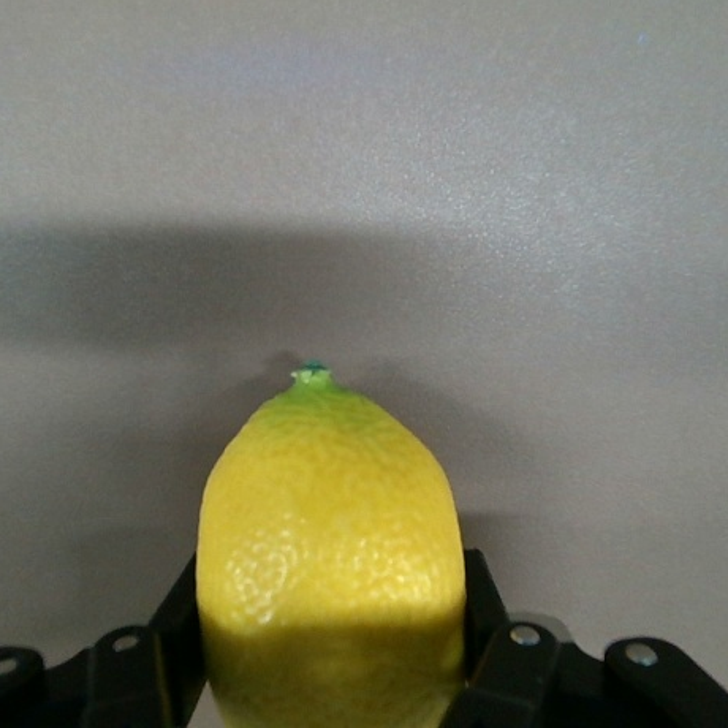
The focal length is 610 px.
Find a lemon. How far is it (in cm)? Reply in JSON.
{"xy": [333, 557], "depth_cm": 11.1}
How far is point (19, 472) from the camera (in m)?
0.16
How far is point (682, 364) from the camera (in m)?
0.16
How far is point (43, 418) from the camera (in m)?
0.16
